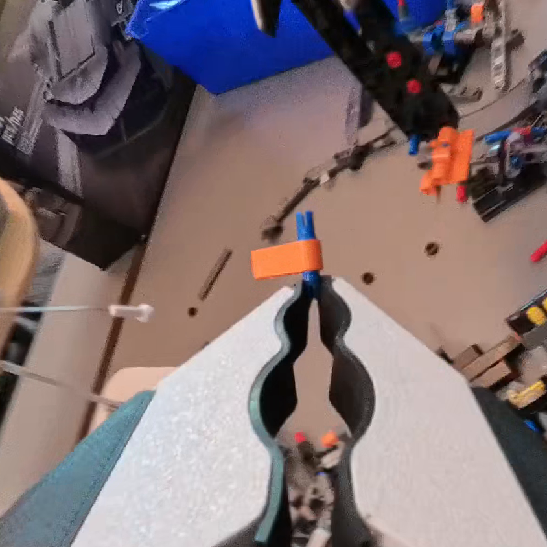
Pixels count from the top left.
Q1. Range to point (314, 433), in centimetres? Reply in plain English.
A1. Point (314, 433) is at a depth of 31.0 centimetres.

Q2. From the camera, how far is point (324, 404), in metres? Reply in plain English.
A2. The distance between the lens and point (324, 404) is 0.316 metres.

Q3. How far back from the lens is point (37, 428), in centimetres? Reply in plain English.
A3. Point (37, 428) sits 53.5 centimetres from the camera.

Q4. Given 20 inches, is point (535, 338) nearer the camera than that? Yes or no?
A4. yes

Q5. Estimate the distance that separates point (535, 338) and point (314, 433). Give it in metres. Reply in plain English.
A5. Point (535, 338) and point (314, 433) sit about 0.144 metres from each other.

